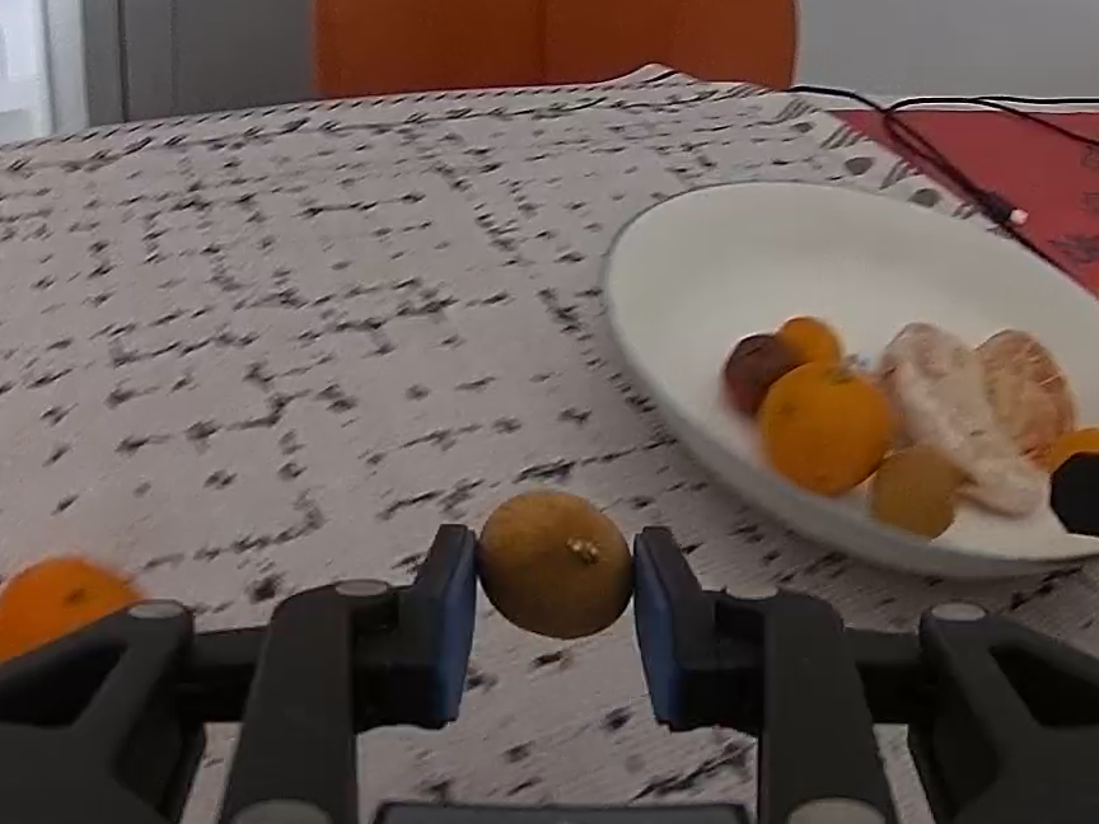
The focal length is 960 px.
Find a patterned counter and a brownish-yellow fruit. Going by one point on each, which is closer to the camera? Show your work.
Patterned counter: at (126, 291), depth ≈ 30.4 cm
Brownish-yellow fruit: at (555, 565), depth ≈ 12.8 cm
Depths: 12.8 < 30.4
Closer: brownish-yellow fruit
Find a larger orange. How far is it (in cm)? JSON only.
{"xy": [59, 603], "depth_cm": 16.6}
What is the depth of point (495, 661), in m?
0.209
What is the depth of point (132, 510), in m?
0.226
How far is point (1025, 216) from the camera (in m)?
0.487
